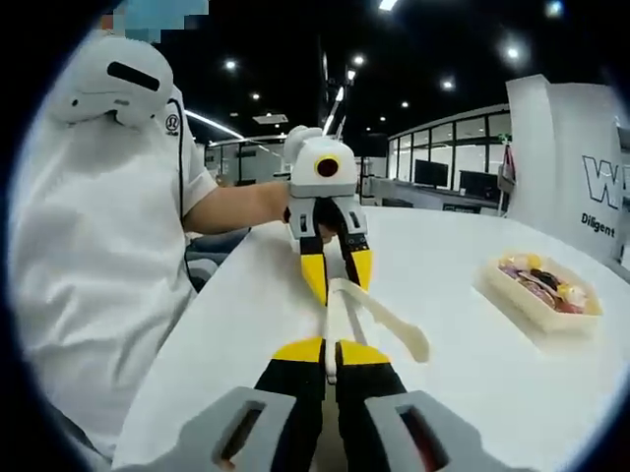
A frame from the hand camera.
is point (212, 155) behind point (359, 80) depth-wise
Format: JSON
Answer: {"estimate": true}
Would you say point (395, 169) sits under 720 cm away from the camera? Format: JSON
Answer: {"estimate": true}
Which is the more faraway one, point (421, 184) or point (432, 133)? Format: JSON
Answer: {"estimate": "point (432, 133)"}
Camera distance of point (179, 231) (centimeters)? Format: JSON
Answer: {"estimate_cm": 21}
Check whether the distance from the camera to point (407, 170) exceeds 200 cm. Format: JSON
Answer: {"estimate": true}
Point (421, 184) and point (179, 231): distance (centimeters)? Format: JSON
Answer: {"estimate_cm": 284}
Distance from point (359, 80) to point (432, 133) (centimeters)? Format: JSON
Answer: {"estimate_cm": 214}
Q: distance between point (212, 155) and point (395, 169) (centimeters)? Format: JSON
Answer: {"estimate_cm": 481}
